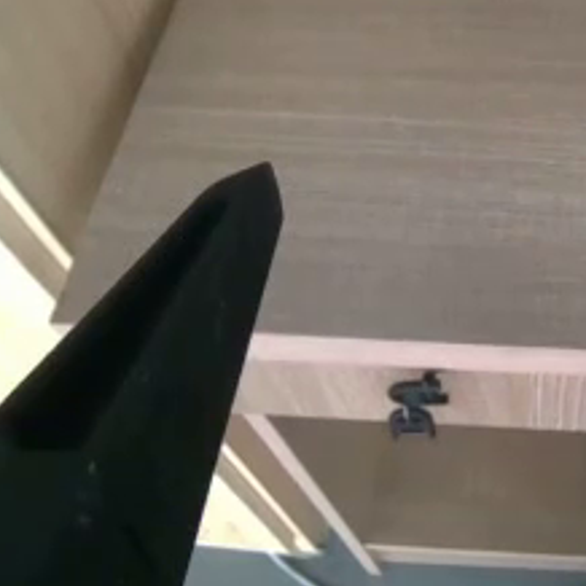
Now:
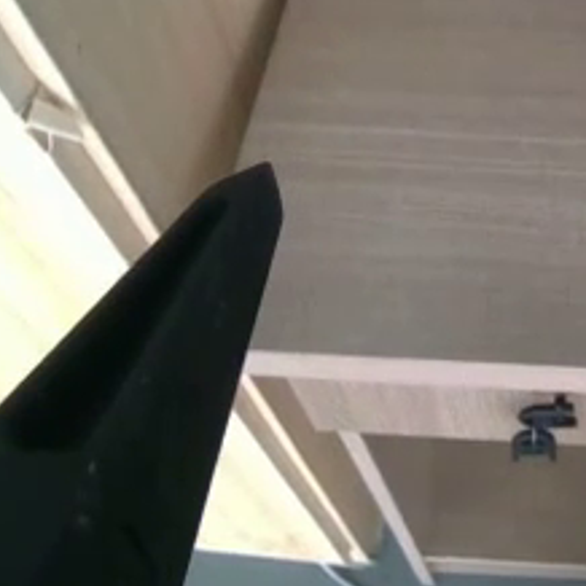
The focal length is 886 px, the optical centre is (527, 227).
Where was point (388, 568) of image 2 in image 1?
[334, 557]
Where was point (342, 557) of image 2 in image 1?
[287, 547]
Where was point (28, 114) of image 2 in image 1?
out of view
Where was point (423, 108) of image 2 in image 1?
[305, 91]
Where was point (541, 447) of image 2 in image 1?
[418, 425]
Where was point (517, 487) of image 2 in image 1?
[458, 474]
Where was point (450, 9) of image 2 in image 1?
out of view
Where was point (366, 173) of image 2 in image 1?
[243, 154]
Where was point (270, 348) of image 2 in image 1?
hidden
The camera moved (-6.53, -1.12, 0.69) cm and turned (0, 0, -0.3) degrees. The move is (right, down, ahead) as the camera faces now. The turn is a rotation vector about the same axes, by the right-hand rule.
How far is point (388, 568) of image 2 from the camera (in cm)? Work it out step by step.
Same point in image 1: (334, 557)
Lens distortion: small
Corrected for the turn = (334, 557) rotated by (0, 0, 0.3) degrees = (332, 556)
Disparity in x = 332 − 388 = -56 px
Pixels from centre = 332 − 527 = -195 px
Depth = (focal length × move right − pixels from centre × move ahead) / disparity = (886 × (-6.53) − (-195) × 0.69) / (-56) = (-5785.58 − (-134.55)) / (-56) = -5651.03 / (-56) = 100.9 cm
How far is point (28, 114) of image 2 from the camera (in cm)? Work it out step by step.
Same point in image 1: out of view, so can't triangulate
Depth by eye ≈ 33.2 cm
